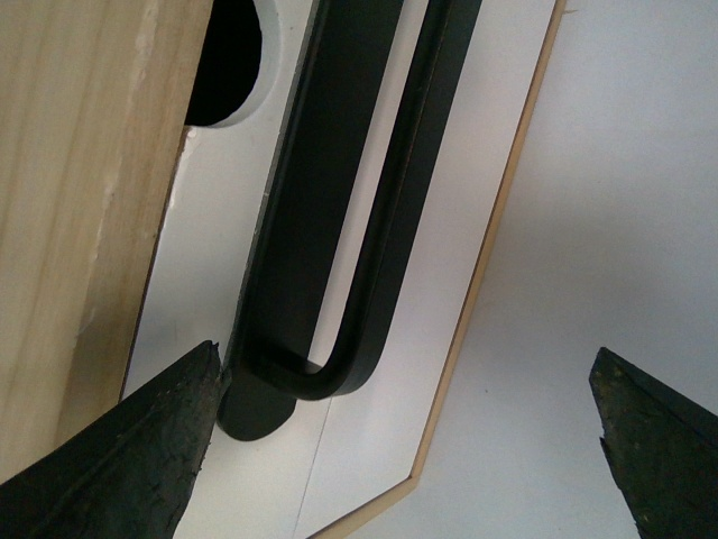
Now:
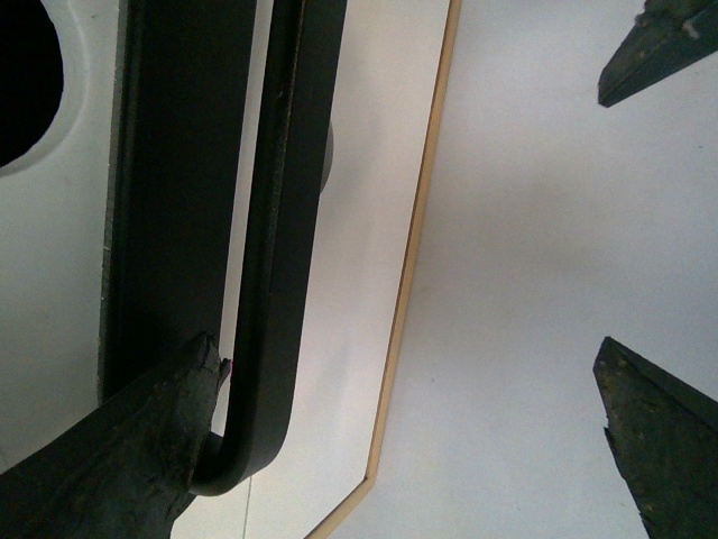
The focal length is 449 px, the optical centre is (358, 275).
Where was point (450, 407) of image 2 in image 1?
[500, 419]
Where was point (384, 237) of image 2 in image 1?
[457, 248]
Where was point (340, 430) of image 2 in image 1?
[396, 418]
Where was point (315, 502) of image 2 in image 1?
[365, 480]
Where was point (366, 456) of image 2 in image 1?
[414, 454]
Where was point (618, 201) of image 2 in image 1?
[687, 238]
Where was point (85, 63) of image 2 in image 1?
[280, 59]
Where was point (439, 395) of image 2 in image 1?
[490, 407]
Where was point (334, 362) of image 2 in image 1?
[401, 350]
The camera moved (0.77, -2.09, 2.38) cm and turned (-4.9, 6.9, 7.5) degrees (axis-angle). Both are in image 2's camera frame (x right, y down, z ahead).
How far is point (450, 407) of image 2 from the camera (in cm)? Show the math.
Match in image 1: (500, 419)
Lens distortion: small
Corrected for the turn = (500, 419) rotated by (4.9, -6.9, -7.5) degrees = (454, 359)
Parallax in y = 359 − 407 = -48 px
Pixels from centre = 359 − 275 = 84 px
Depth = (focal length × move down − pixels from centre × move ahead) / parallax = (449 × (-2.09) − 84 × 2.38) / (-48) = (-938.41 − 199.92) / (-48) = -1138.33 / (-48) = 23.7 cm
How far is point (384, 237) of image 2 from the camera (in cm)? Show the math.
Match in image 1: (457, 248)
Lens distortion: small
Corrected for the turn = (457, 248) rotated by (4.9, -6.9, -7.5) degrees = (396, 201)
Parallax in y = 201 − 237 = -36 px
Pixels from centre = 201 − 275 = -74 px
Depth = (focal length × move down − pixels from centre × move ahead) / parallax = (449 × (-2.09) − (-74) × 2.38) / (-36) = (-938.41 − (-176.12)) / (-36) = -762.29 / (-36) = 21.2 cm
